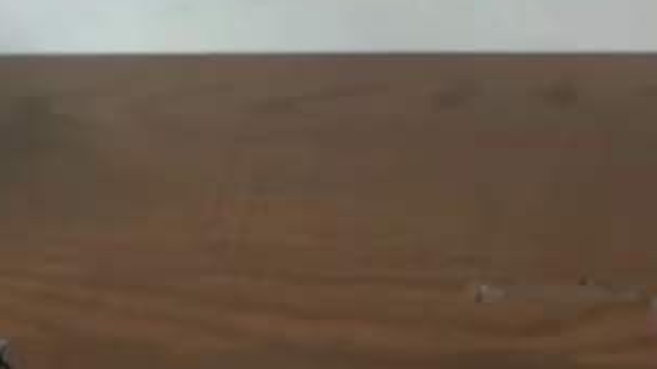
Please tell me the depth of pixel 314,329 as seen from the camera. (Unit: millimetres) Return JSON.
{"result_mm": 330}
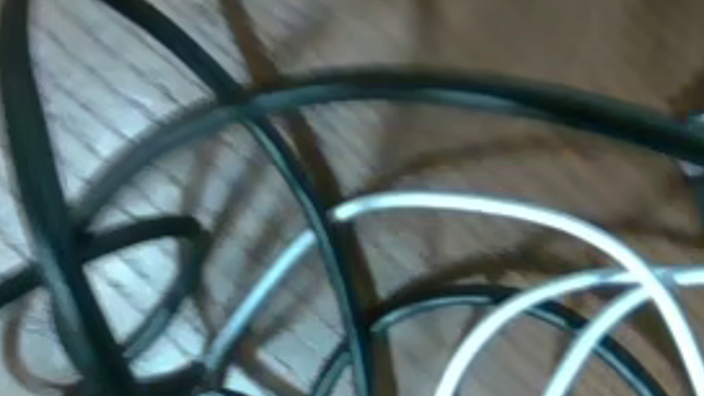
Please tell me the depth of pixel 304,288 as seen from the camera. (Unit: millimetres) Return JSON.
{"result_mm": 186}
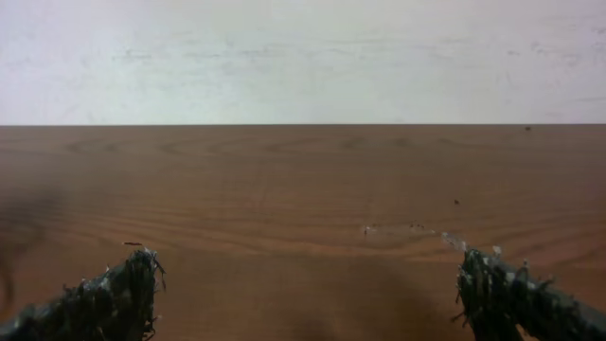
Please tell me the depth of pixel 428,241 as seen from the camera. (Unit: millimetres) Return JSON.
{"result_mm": 322}
